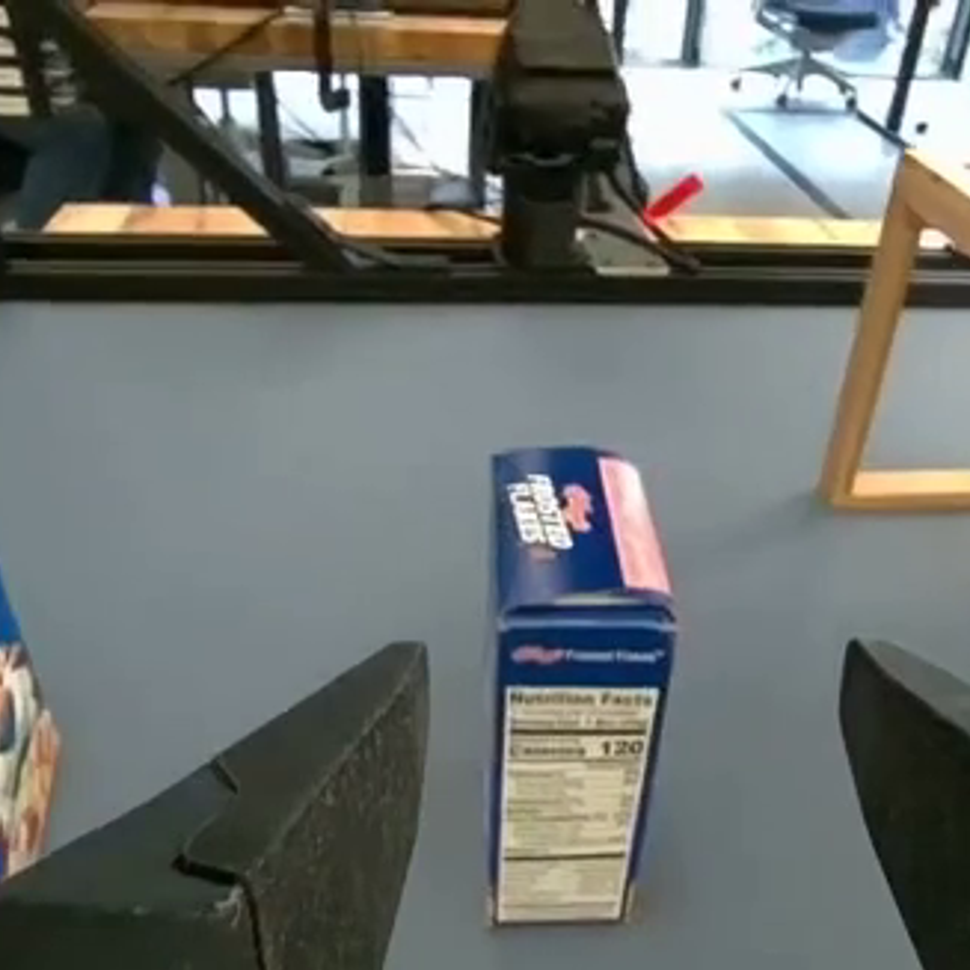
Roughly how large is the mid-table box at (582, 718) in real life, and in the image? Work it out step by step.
Actual size ≈ 13.9 cm
Endpoints: (581, 921), (585, 450)
Size in pixels = √((585 - 581)² + (921 - 450)²) = 471 px
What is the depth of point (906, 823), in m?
0.090
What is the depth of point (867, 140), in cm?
382.1
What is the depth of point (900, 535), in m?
0.463
